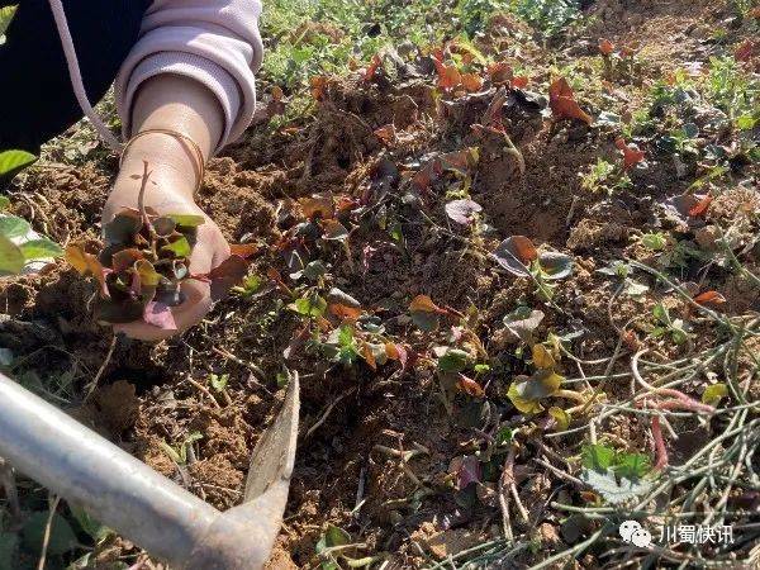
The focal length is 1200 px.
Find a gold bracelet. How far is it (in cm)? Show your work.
Position in the image: (180, 141)
Edges: (134, 136), (204, 162)
Span in pixels = sqrt((204 - 134)**2 + (162 - 136)**2) = 75 px
Real span ~ 6.0 cm
Depth = focal length * real span / span in pixels = 1200 * 6.0 / 75 = 96.0 cm
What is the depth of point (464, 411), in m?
0.877
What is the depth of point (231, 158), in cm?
116.8
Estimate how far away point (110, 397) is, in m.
0.885
